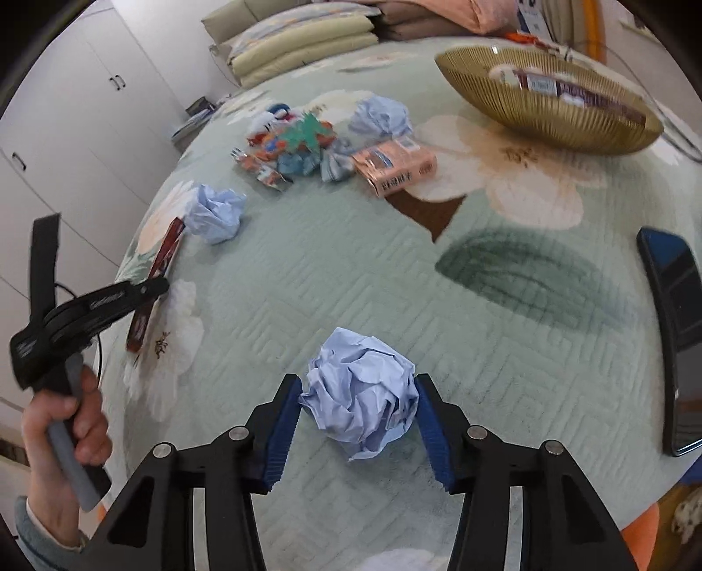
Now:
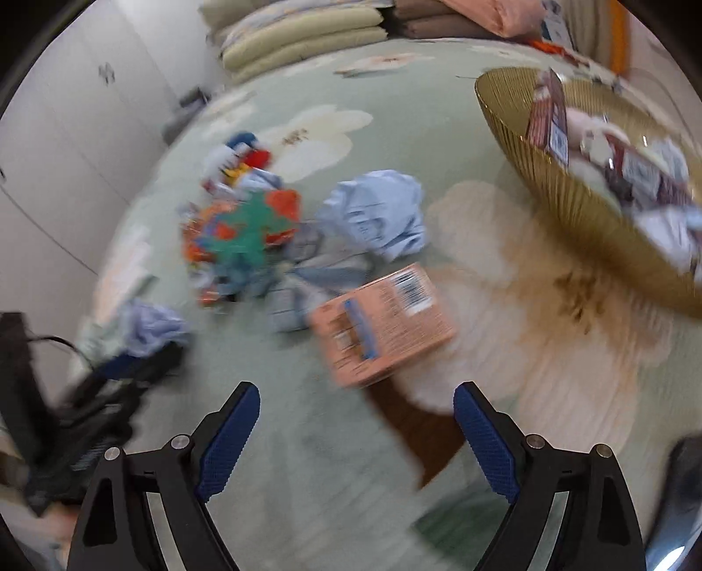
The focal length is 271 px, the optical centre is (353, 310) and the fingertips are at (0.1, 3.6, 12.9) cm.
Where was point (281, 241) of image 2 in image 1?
[325, 142]
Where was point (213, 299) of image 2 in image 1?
[277, 177]
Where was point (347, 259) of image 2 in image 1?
[367, 144]
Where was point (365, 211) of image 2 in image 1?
[377, 111]
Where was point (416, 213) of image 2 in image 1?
[406, 116]
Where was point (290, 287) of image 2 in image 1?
[334, 158]
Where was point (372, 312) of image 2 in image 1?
[387, 150]
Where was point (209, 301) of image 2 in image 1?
[273, 180]
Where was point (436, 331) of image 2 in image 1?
[426, 154]
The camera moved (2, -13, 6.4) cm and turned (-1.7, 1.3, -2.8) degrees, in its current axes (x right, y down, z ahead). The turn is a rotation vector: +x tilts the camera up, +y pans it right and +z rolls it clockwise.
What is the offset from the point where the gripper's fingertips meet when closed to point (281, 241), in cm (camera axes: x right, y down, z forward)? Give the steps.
Match in image 1: (325, 142)
Lens distortion: too large to triangulate
Depth ≈ 15.4 cm
Right of the camera ≈ -4.3 cm
Down from the camera ≈ -4.1 cm
From the fingertips = (right, down, depth) - fingertips = (-4.3, -4.1, 15.4) - (0.1, 3.6, 12.9) = (-4.4, -7.7, 2.5) cm
Would closing now pinch that exact spot? no
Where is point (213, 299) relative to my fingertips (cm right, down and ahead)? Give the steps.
Match in image 1: (277, 177)
Lens distortion: too large to triangulate
Depth ≈ 16.4 cm
Right of the camera ≈ -9.3 cm
Down from the camera ≈ -0.8 cm
From the fingertips = (right, down, depth) - fingertips = (-9.3, -0.8, 16.4) - (0.1, 3.6, 12.9) = (-9.4, -4.4, 3.5) cm
Would closing now pinch that exact spot? no
